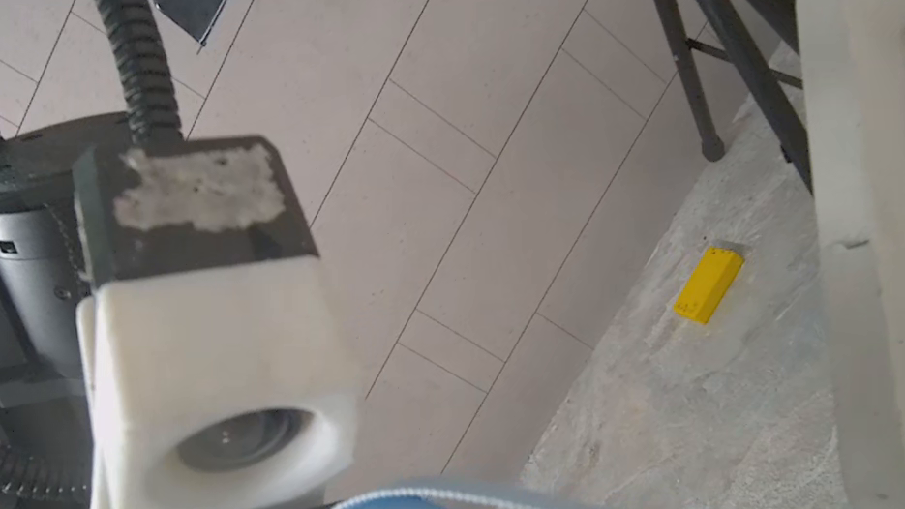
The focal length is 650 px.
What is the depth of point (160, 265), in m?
0.09
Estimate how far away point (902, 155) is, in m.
0.20
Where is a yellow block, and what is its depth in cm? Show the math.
Position in the image: (715, 273)
Edges: (688, 318), (728, 250)
Span in the image = √((728 − 688)² + (318 − 250)²) = 79 px
True span ≈ 6.5 cm
Depth = focal length × true span ÷ span in the image = 650 × 6.5 ÷ 79 = 53.5 cm
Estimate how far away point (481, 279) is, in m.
0.66
